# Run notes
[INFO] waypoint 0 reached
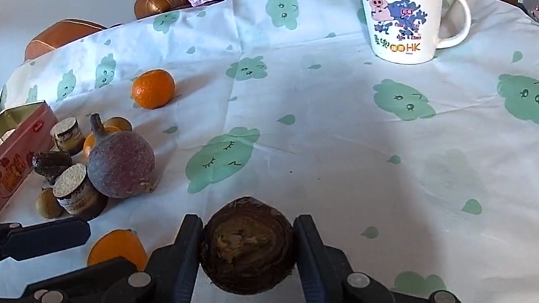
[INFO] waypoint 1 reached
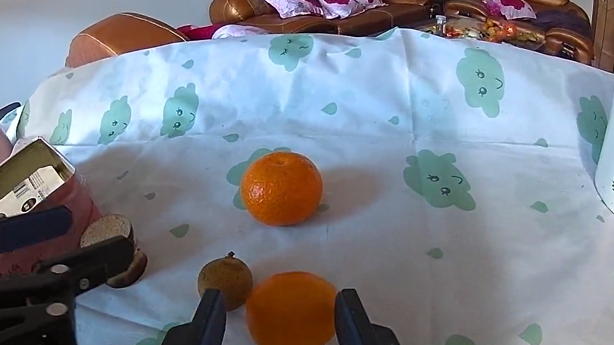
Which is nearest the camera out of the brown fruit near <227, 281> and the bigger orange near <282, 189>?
The brown fruit.
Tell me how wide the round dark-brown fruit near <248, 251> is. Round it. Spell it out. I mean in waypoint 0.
Four centimetres.
